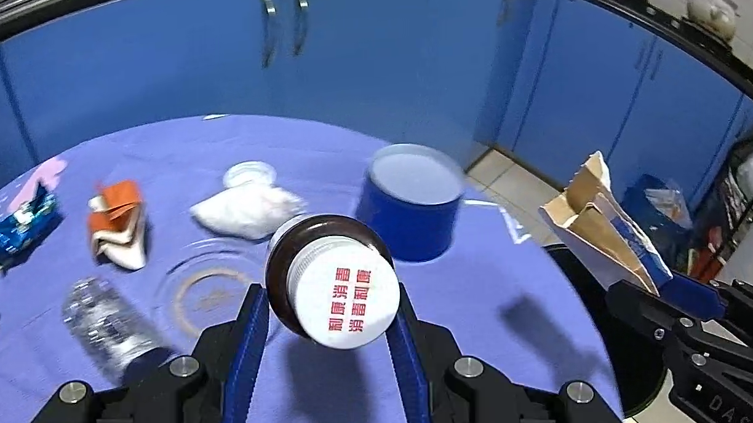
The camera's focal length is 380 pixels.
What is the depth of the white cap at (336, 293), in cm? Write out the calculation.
Real size: about 2.8 cm
Opposite edges: (297, 318), (388, 263)
Apparent size = sqrt((388 - 297)^2 + (318 - 263)^2) = 106 px
Depth = focal length * real size / apparent size = 380 * 2.8 / 106 = 10.0 cm
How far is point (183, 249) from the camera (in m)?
0.26
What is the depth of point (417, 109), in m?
0.87
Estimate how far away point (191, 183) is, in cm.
31.5
